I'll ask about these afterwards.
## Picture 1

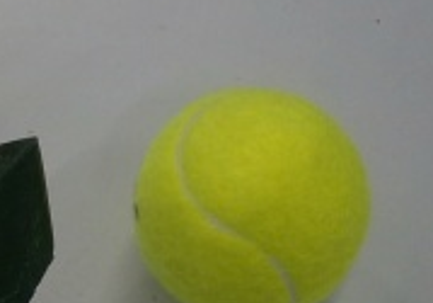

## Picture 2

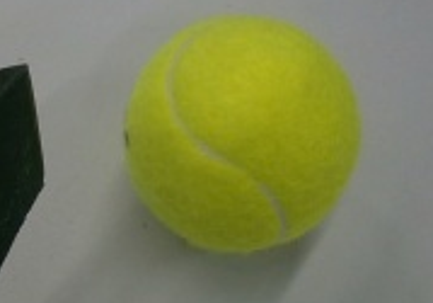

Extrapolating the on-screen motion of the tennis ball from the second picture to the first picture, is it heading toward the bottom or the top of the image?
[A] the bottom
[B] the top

A

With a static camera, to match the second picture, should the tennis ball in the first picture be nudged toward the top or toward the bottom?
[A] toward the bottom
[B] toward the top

B

